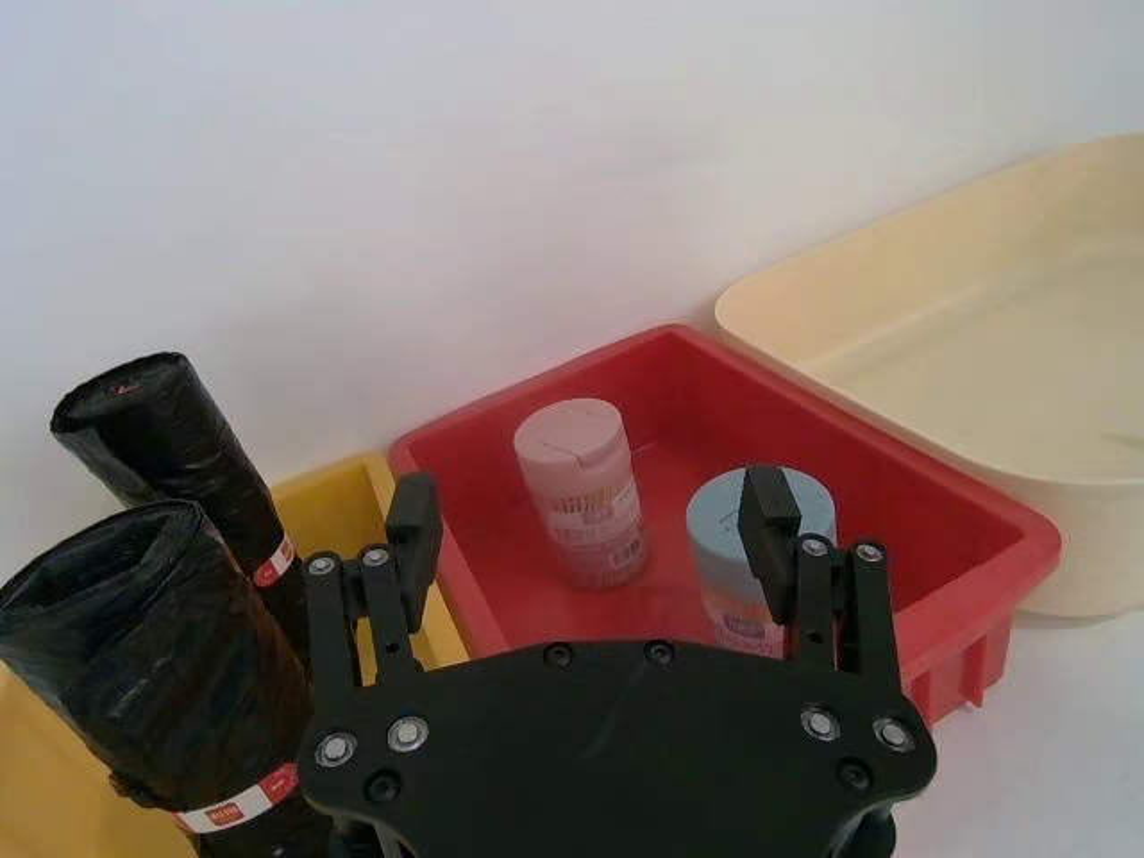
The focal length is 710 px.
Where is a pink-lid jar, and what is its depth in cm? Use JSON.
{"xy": [574, 454], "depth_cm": 30.4}
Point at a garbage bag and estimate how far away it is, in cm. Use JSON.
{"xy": [136, 630], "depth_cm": 15.5}
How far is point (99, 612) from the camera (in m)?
0.150
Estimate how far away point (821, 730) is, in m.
0.104
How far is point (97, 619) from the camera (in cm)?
15.0
